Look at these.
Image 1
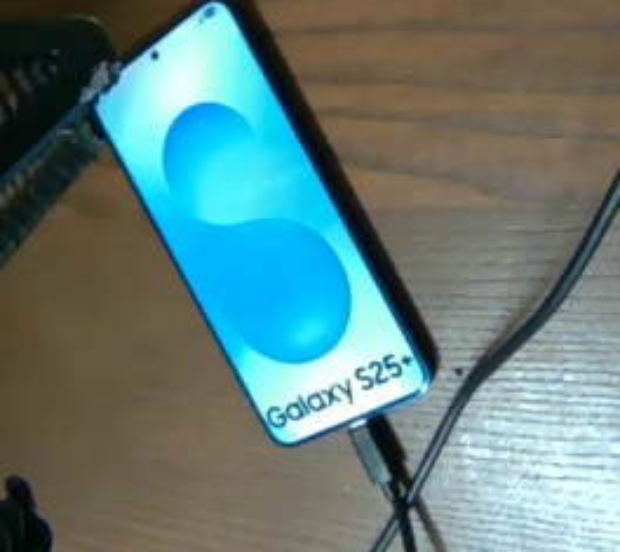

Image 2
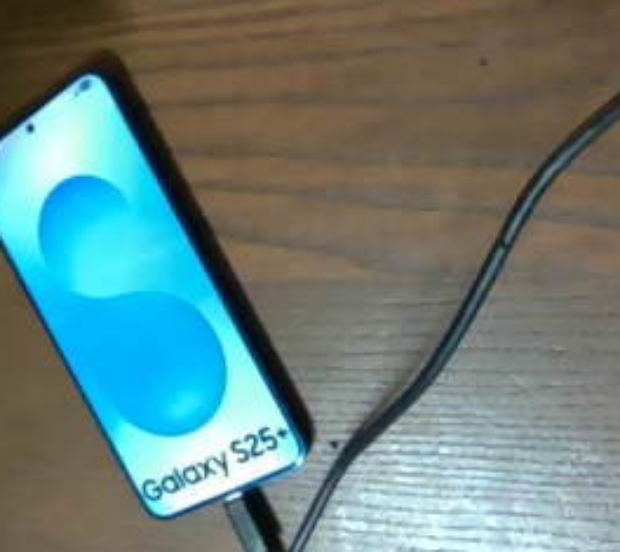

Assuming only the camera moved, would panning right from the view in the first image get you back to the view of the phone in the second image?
yes
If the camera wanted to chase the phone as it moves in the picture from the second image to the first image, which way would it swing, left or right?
right
